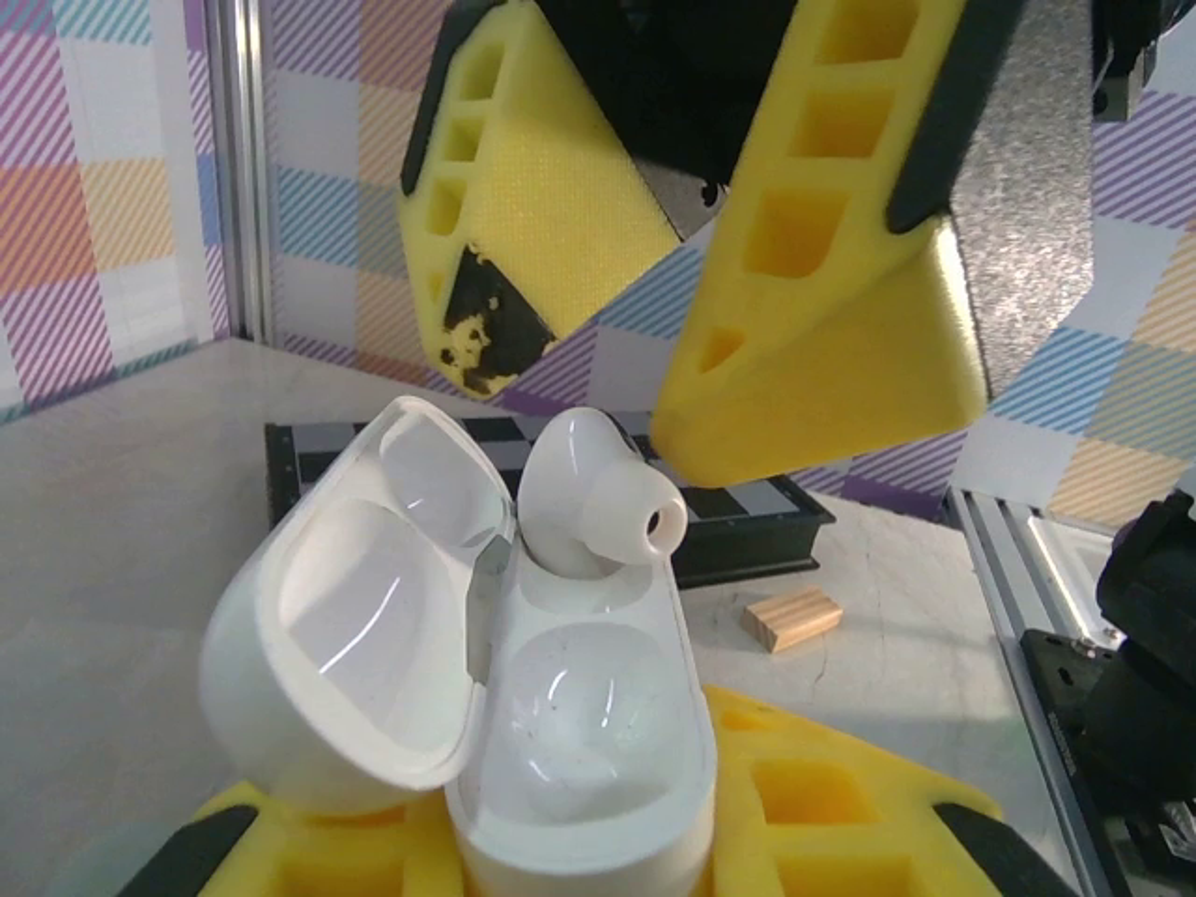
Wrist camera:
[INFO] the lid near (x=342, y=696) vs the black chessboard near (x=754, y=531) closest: the lid
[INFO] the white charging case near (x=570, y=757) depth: 6.0 centimetres
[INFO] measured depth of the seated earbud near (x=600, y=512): 8.4 centimetres
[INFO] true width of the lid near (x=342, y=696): 2.3 centimetres
